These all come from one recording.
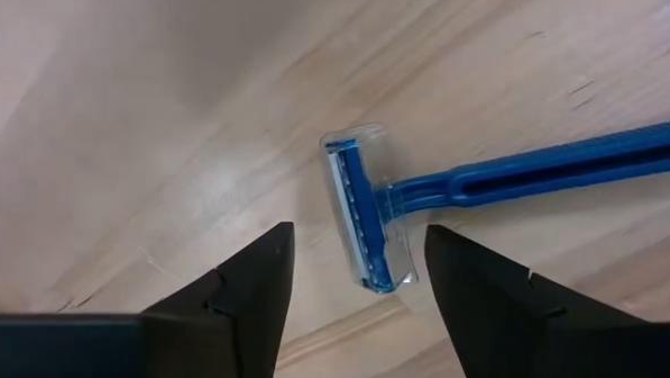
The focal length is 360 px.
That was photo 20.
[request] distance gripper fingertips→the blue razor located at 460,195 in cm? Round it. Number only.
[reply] 3
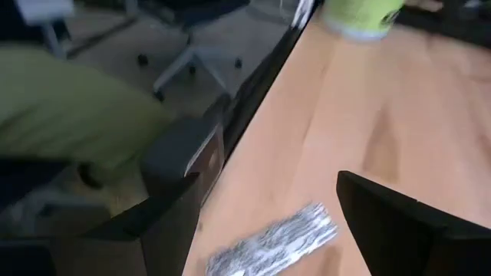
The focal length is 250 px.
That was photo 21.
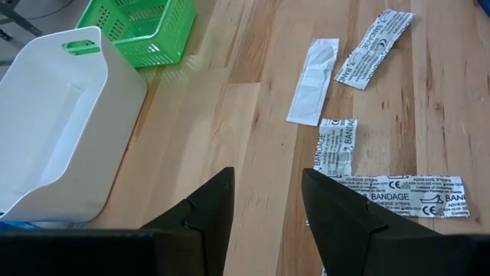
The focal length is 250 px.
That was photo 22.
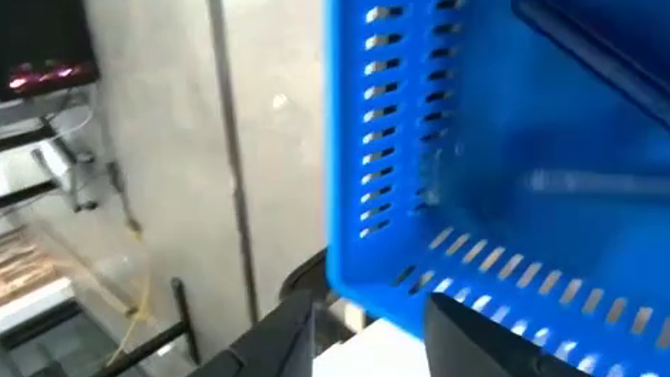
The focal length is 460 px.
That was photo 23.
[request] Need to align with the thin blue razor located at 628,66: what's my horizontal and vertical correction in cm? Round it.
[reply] right by 7, up by 6
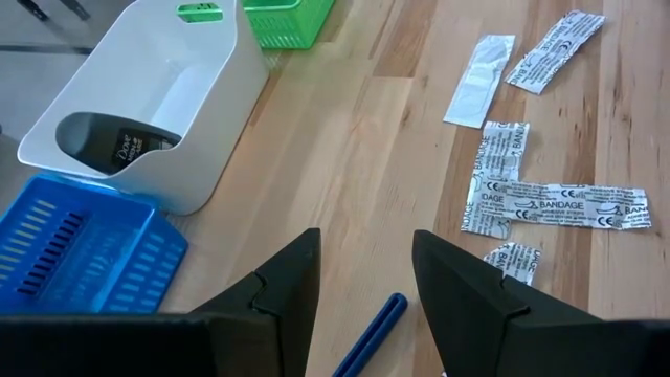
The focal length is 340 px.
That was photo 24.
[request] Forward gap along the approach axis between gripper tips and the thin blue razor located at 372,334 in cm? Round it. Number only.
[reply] 6
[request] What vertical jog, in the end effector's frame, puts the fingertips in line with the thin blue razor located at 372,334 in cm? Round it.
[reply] down by 9
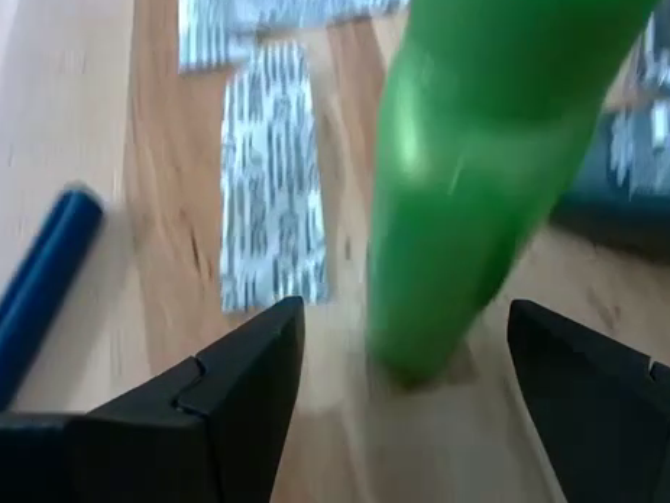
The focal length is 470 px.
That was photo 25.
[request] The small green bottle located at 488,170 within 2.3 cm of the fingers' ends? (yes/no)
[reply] no
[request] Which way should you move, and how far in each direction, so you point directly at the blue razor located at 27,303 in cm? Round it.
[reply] left by 9, up by 0
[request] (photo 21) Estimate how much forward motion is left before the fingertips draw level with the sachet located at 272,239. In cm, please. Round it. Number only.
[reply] 3
